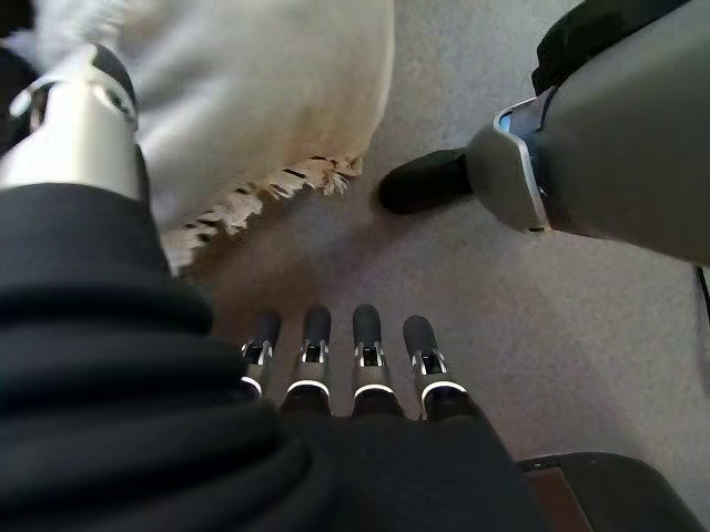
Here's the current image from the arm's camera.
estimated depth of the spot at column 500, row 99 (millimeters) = 351
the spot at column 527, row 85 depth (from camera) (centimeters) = 35
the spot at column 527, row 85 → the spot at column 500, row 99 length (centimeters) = 3
